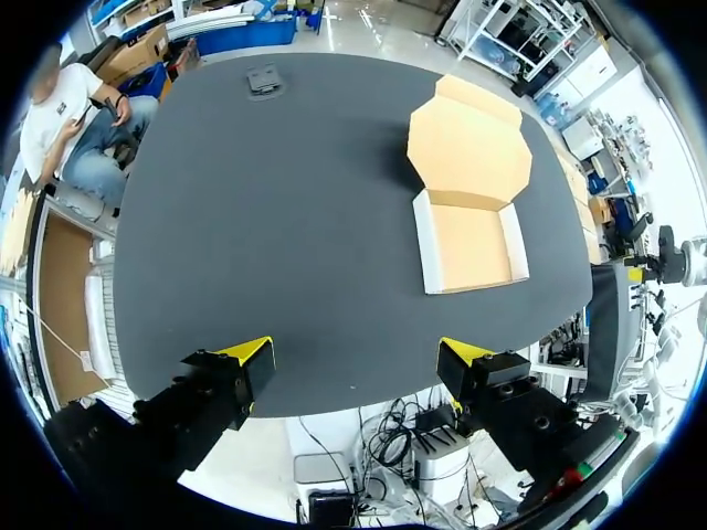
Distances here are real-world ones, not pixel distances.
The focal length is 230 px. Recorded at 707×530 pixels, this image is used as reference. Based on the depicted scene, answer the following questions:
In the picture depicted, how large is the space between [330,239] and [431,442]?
3.522ft

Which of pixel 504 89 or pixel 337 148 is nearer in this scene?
pixel 337 148

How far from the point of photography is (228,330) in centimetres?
25.0

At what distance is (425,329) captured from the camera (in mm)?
306

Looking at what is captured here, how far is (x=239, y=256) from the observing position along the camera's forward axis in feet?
0.891

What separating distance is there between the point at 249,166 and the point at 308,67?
289 mm

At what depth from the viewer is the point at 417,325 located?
0.999 feet

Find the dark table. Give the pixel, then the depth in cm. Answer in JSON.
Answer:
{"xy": [277, 244], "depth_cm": 28.6}

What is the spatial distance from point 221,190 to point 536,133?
91.7 cm

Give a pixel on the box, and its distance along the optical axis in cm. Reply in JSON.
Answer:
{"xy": [470, 244], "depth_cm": 34.9}

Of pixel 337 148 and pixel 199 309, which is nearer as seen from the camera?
pixel 199 309

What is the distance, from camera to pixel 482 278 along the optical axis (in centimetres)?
34.1

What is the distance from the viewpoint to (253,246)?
27.8 centimetres

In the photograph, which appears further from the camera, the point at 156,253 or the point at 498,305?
the point at 498,305

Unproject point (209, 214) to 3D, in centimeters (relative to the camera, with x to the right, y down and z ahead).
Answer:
(-20.1, -6.2, 27.2)

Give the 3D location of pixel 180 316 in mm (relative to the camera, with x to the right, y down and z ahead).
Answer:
(-230, 75, 237)

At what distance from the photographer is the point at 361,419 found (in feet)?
2.756

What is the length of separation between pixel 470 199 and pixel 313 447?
3.572 ft

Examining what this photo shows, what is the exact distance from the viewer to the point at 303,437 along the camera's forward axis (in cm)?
77.6
